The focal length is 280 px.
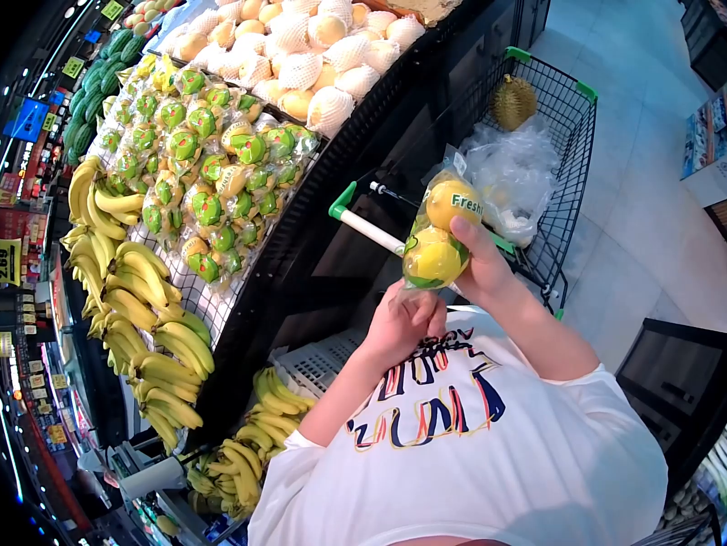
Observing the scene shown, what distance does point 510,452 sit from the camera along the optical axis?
0.171m

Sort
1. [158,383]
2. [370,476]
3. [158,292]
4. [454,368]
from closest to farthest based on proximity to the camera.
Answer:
[370,476] → [454,368] → [158,292] → [158,383]

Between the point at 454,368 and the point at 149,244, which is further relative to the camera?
the point at 149,244

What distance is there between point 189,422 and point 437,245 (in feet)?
2.970

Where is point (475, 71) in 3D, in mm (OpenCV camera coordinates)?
(456, -871, 904)

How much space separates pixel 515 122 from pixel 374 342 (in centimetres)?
94.0

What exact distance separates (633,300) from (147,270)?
6.992 ft

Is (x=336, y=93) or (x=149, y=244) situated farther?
(x=149, y=244)

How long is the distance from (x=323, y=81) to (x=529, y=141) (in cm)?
68.9

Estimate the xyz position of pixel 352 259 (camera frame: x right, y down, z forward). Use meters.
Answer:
(-0.039, -0.049, 0.992)

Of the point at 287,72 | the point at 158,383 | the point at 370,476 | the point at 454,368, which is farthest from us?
the point at 158,383

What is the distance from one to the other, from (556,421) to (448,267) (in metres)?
0.191

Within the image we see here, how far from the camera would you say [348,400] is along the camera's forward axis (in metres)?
0.355

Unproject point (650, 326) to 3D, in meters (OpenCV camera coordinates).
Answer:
(1.801, 0.342, 1.030)

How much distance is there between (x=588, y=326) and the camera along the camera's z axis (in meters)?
1.113

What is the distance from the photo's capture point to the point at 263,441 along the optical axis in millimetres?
796

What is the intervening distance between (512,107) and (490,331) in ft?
2.764

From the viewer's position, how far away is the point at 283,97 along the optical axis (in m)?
0.554

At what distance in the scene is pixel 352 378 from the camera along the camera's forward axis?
0.358m

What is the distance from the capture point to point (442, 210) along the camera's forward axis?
0.877ft

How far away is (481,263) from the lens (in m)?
0.280

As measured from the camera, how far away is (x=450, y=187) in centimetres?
26.0

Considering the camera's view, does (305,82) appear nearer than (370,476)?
No
